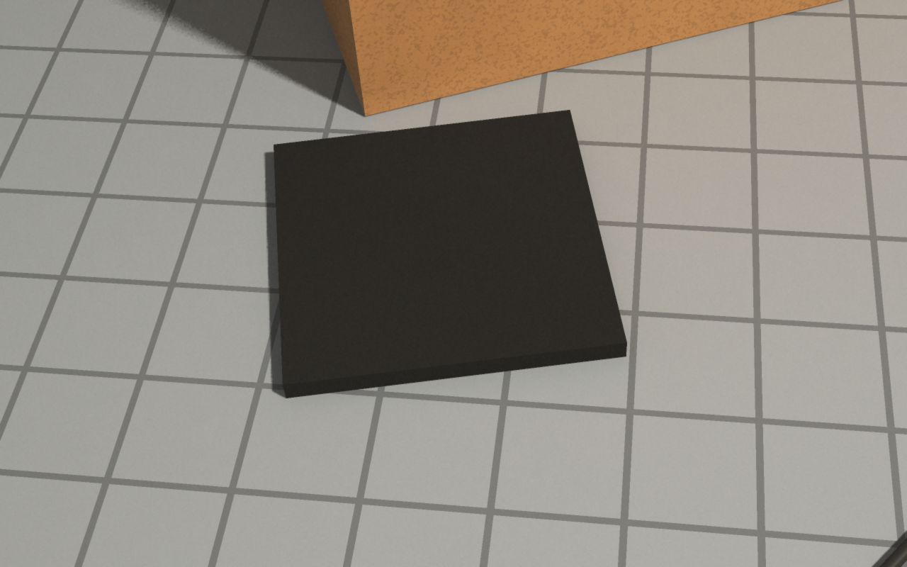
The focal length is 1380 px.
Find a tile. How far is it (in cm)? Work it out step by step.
Location: (439, 255)
Edges: (279, 271), (599, 232)
Apparent size = √((599 − 279)² + (271 − 232)²) = 322 px
Actual size ≈ 10.6 cm
Distance = focal length × actual size ÷ apparent size = 1380 × 10.6 ÷ 322 = 45.4 cm
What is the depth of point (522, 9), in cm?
49.1
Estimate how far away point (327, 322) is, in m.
0.437
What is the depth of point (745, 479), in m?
0.399
